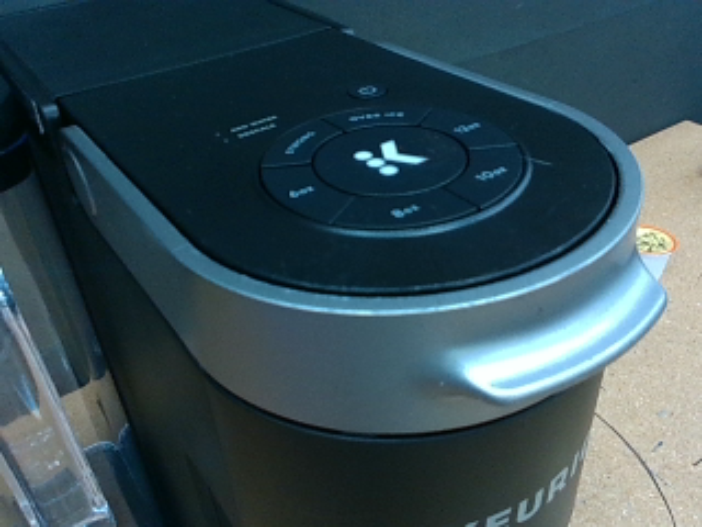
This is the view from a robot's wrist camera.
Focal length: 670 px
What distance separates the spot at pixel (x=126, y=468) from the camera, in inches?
13.4 in

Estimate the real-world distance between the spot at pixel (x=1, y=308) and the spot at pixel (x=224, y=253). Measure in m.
0.103 m

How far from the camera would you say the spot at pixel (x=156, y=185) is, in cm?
16.6 cm

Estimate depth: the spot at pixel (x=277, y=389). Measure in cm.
14.2 cm

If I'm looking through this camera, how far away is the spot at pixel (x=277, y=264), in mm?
136 mm

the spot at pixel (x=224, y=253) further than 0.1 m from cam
Yes

